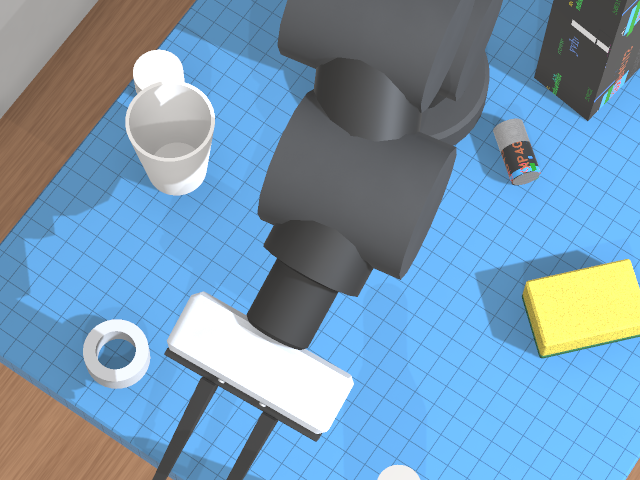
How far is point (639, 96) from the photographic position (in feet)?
5.298

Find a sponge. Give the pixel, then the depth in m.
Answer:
(583, 308), 1.507 m

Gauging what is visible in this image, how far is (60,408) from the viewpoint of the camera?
2.149 metres

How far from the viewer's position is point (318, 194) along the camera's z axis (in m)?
1.297

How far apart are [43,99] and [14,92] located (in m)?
0.037

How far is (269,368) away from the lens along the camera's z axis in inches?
52.85

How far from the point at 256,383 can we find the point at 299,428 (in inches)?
1.76

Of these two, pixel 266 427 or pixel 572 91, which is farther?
pixel 572 91

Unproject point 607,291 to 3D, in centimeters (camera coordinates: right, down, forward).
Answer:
(22.9, 4.1, 151.2)

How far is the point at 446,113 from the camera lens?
156.8cm

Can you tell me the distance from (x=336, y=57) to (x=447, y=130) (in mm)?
277

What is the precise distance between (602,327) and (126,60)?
978 mm

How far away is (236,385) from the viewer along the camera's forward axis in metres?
1.349

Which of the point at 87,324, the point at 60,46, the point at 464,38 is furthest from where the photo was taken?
the point at 60,46

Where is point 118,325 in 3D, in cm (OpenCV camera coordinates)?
(-16.1, 6.8, 151.3)

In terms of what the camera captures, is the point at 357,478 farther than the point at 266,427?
Yes

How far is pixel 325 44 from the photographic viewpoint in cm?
129.9

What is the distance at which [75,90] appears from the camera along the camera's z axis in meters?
2.299
